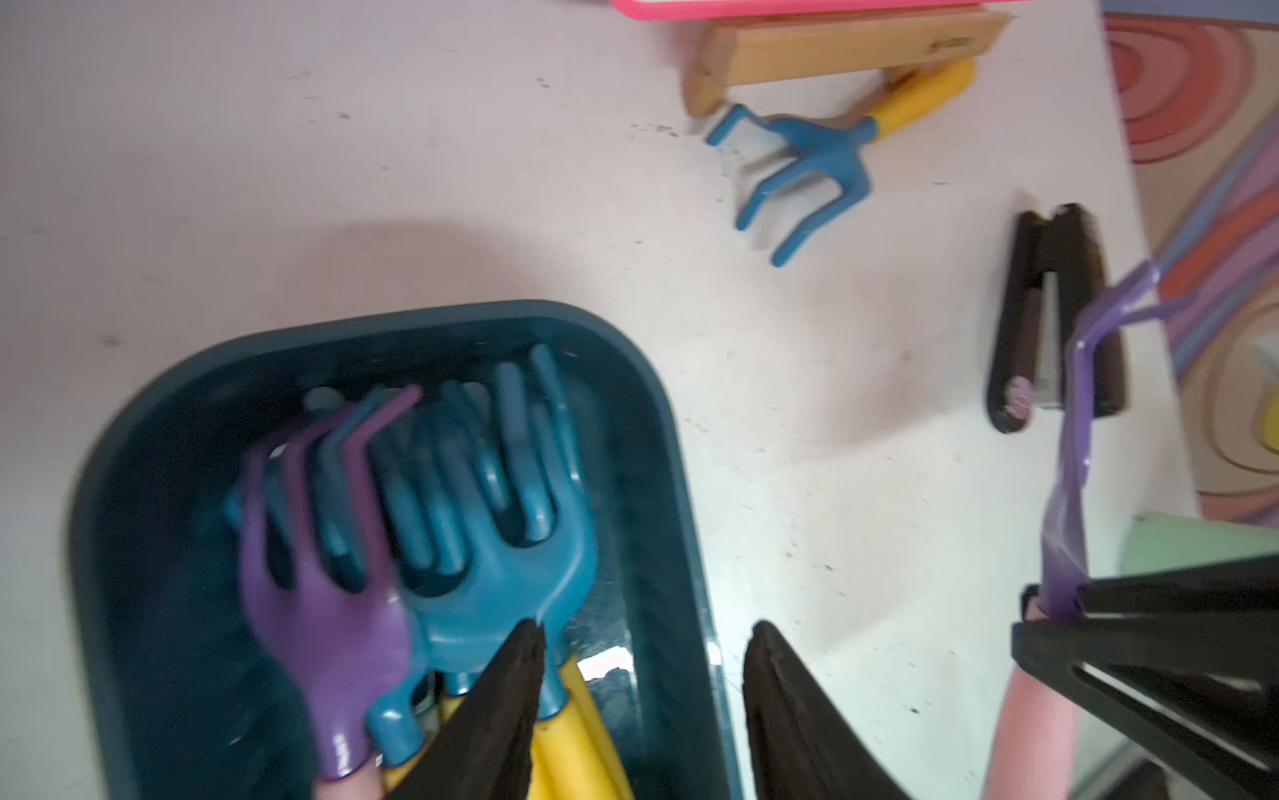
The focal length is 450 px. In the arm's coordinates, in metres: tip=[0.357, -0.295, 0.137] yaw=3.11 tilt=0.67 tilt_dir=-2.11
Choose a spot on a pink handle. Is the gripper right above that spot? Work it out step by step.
Pink handle: pixel (1036, 735)
Going straight down, the gripper lands at: (571, 563)
Error right in the image ~ 0.188 m
Error up in the image ~ -0.074 m
Image right, in the arm's axes = (cos(yaw), sin(yaw)) = (cos(3.11), sin(3.11)) = (-1.000, 0.032)
Image up, in the arm's axes = (-sin(yaw), cos(yaw)) = (-0.032, -1.000)
Move = error right * image right + error up * image up = 0.188 * (-1.000, 0.032) + (-0.074) * (-0.032, -1.000) = (-0.186, 0.080) m
Goal = tip + move = (0.357, -0.295) + (-0.186, 0.080) = (0.171, -0.215) m
Length of the move = sqrt((-0.186)**2 + 0.080**2) = 0.202 m
Lined up (within 0.02 m)? 0.202 >= 0.02, so no
